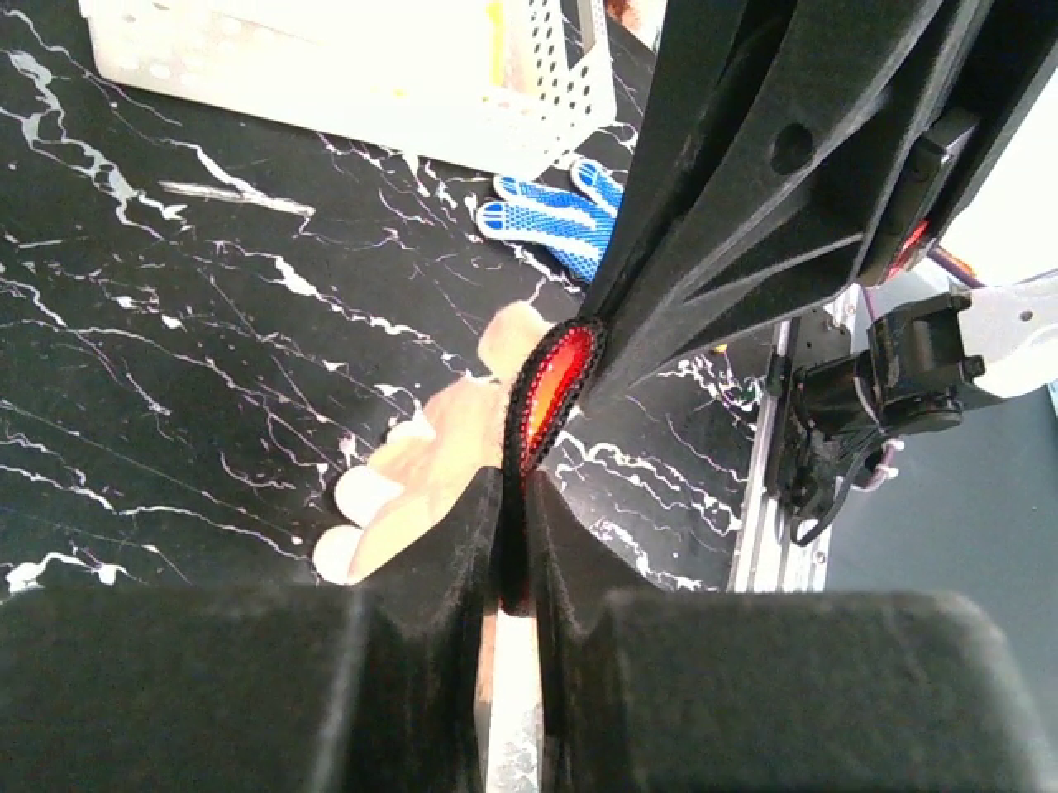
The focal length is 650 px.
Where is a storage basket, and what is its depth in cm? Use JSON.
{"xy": [399, 75], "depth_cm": 34.8}
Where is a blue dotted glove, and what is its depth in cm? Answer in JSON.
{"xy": [564, 222], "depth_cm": 45.2}
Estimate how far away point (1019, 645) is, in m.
0.632
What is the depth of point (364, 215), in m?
0.397
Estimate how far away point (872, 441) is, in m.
0.512
